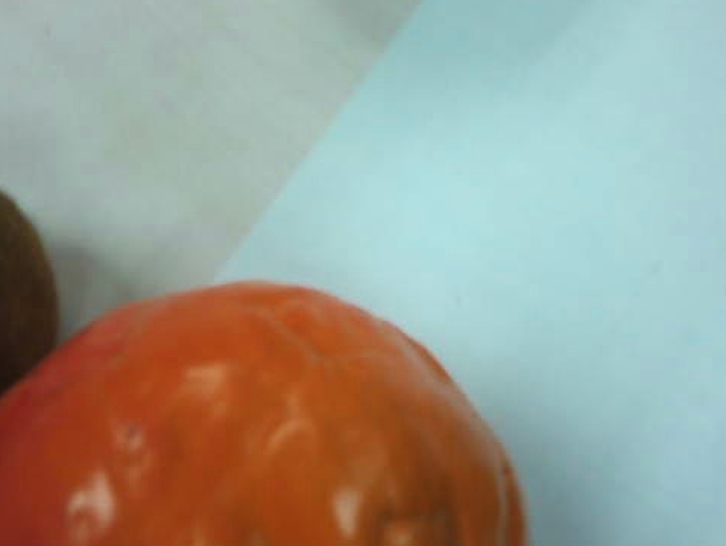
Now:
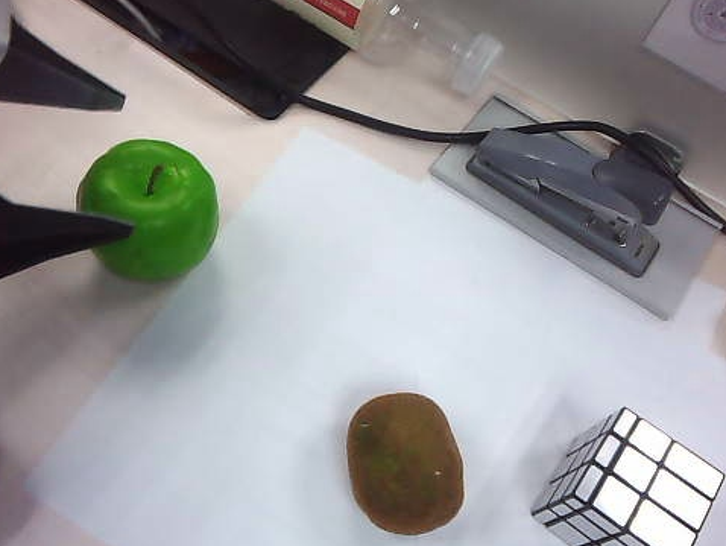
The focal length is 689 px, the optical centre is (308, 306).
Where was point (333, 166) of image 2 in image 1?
out of view
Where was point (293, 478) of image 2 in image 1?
out of view
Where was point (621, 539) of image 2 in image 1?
out of view
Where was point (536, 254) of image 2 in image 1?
out of view
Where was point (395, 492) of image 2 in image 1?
out of view
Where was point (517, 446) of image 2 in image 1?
out of view
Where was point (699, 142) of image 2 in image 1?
out of view
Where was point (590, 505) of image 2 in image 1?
out of view
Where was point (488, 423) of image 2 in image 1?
out of view
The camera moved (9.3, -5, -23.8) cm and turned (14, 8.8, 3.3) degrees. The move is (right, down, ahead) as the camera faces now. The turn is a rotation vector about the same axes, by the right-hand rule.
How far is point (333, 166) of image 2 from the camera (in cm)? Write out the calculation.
In image 1: out of view, so can't triangulate
Depth ≈ 48.2 cm
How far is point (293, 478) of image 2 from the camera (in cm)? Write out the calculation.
In image 1: out of view, so can't triangulate
Depth ≈ 38.3 cm
